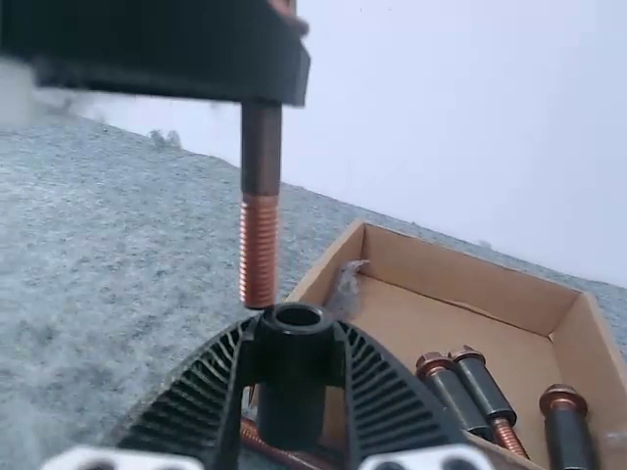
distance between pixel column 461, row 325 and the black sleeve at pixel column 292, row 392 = 212 mm
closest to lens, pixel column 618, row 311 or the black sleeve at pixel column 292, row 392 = the black sleeve at pixel column 292, row 392
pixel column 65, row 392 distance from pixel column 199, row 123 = 366 mm
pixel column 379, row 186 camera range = 462 mm
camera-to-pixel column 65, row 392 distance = 206 mm
